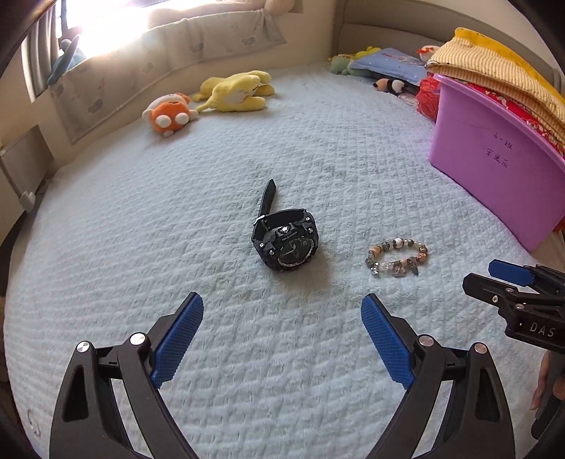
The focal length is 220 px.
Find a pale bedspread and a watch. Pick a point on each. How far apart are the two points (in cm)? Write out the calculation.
Pale bedspread: pixel (176, 219), depth ≈ 27.5 cm
Watch: pixel (284, 243), depth ≈ 20.0 cm
Difference in the image plane ≈ 15.2 cm
Depth difference = 27.5 − 20.0 = 7.5 cm
Distance = √(difference in the image plane² + depth difference²) = √(15.2² + 7.5²) = 16.9 cm
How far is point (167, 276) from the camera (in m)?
0.220
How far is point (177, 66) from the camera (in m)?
0.649
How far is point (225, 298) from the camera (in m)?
0.204
